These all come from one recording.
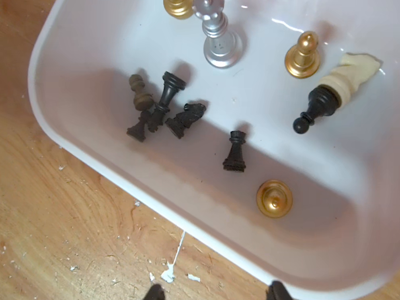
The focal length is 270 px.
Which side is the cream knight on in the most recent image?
right
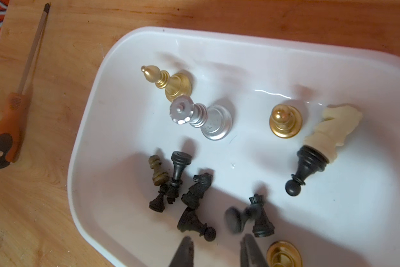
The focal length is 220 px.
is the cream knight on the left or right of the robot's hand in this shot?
right
